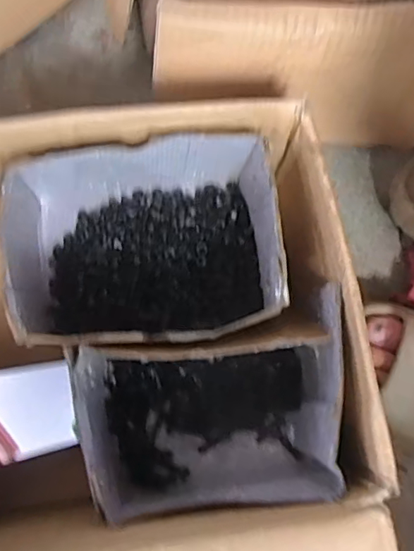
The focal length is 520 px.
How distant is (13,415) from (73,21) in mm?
405

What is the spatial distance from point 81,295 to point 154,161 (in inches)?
5.66

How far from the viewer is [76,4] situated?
0.543m

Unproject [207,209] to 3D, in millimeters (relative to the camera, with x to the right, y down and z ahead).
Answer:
(0, -61, 485)

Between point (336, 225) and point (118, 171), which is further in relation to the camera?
point (118, 171)

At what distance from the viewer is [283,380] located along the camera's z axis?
463 mm

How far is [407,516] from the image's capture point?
473mm

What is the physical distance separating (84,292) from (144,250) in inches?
2.64

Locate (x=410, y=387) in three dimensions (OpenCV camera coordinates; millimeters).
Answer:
(164, 91, 434)

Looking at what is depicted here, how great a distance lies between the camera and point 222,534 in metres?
0.327

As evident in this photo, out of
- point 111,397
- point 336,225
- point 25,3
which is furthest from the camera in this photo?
point 25,3

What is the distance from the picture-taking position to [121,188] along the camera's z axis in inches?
19.15

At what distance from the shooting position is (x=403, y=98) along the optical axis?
487 millimetres

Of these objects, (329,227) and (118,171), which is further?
(118,171)

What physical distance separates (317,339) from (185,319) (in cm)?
11.7

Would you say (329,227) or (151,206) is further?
(151,206)

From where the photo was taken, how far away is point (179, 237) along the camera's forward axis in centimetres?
47.8

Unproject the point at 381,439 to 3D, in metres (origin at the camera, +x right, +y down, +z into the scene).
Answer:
(0.115, 0.109, 0.353)

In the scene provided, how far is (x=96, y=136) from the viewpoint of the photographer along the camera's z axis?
0.396 metres

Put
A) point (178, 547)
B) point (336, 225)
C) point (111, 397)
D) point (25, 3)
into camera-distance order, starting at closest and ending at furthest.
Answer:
point (178, 547)
point (336, 225)
point (111, 397)
point (25, 3)

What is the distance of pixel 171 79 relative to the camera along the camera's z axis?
1.438ft

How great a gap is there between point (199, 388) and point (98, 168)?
22.3 centimetres

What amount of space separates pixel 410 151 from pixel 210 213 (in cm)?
21.3
